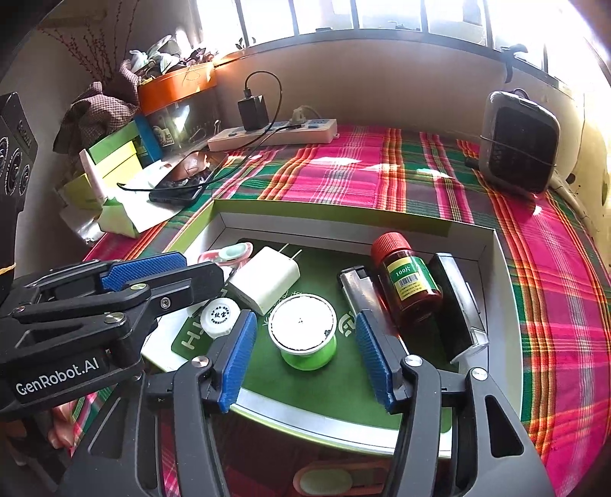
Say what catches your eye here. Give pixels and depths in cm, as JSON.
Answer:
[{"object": "shallow box", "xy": [328, 213], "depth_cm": 17.4}, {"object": "small white jar", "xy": [220, 315], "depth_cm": 13.5}, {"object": "black case", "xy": [458, 301], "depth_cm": 10.7}, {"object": "red-capped bottle", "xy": [404, 275], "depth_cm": 12.2}, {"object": "lighter", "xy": [353, 291], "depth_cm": 14.4}, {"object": "green-and-white spool", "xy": [303, 330], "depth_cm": 10.8}]

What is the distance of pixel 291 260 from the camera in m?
0.16

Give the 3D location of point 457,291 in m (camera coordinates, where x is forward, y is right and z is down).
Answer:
(0.111, 0.087, 0.020)

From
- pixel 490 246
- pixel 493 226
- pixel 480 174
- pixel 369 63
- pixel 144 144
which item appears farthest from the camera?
pixel 144 144

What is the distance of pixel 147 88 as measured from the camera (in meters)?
0.34

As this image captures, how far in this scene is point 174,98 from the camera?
384 millimetres

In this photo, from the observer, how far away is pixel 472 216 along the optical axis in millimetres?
195

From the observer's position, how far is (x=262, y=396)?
0.378ft

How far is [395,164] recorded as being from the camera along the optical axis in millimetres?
279

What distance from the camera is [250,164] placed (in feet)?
1.09

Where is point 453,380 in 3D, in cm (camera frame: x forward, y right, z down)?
(6.3, 5.4, 4.5)

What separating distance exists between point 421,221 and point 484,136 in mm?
209

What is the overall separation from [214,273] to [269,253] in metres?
0.06

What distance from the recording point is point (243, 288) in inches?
5.70

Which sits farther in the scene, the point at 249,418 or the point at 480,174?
the point at 480,174

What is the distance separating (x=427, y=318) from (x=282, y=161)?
281mm

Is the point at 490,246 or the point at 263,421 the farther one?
the point at 490,246

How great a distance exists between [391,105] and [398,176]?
25.6 centimetres
